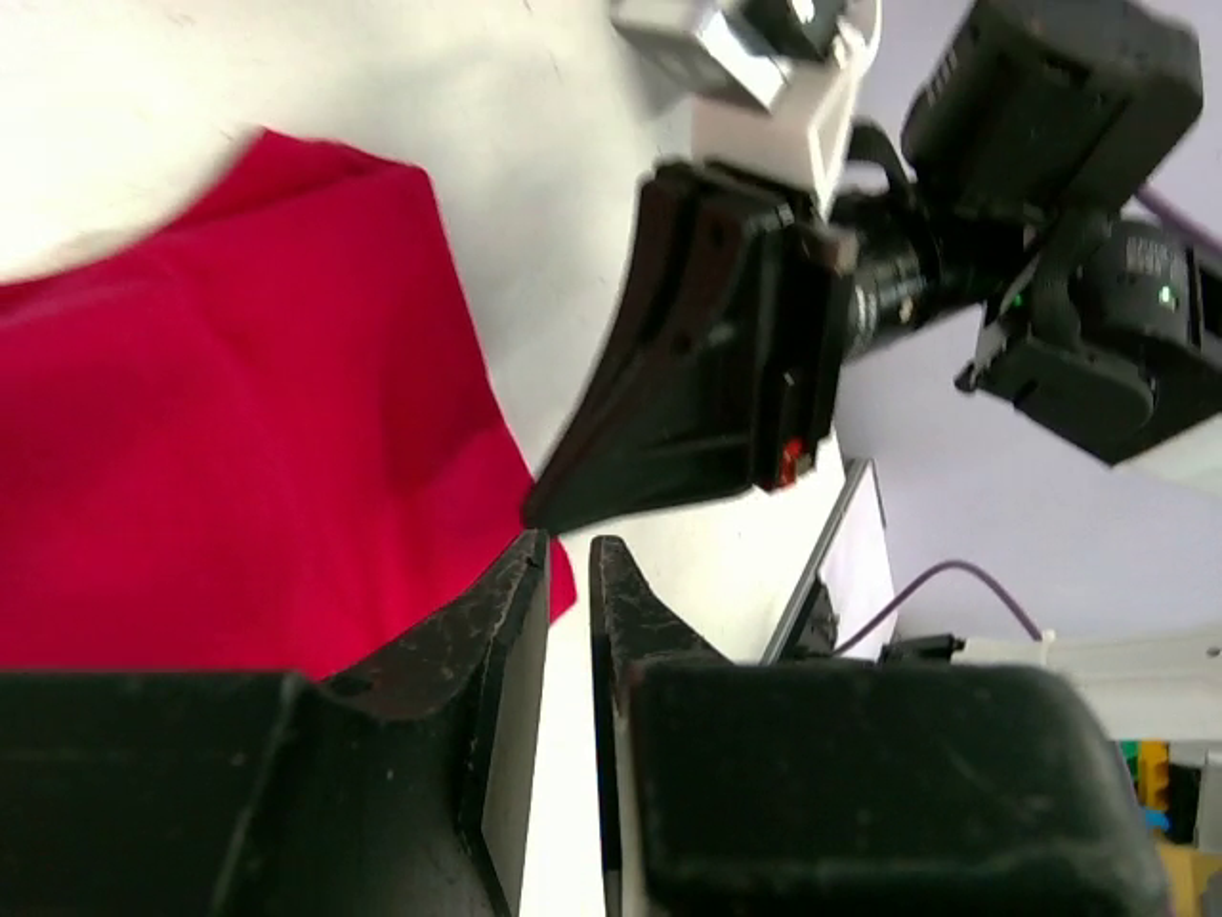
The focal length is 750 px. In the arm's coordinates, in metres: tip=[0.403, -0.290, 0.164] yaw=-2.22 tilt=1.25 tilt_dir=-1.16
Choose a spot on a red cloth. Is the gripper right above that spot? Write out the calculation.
Red cloth: pixel (260, 459)
Spot straight below the gripper: (218, 544)
Offset right in the picture ≈ 0.011 m
Offset up in the picture ≈ 0.026 m
Picture right, in the arm's axes = (cos(yaw), sin(yaw)) = (cos(-2.22), sin(-2.22)) = (-0.605, -0.797)
Picture up, in the arm's axes = (-sin(yaw), cos(yaw)) = (0.797, -0.605)
Move = offset right × picture right + offset up × picture up = 0.011 × (-0.605, -0.797) + 0.026 × (0.797, -0.605) = (0.014, -0.024) m
Target = tip + move = (0.403, -0.290) + (0.014, -0.024) = (0.417, -0.314) m
Length of the move = √(0.014² + (-0.024)²) = 0.028 m
Lined up (within 0.02 m)? 0.028 ≥ 0.02, so no
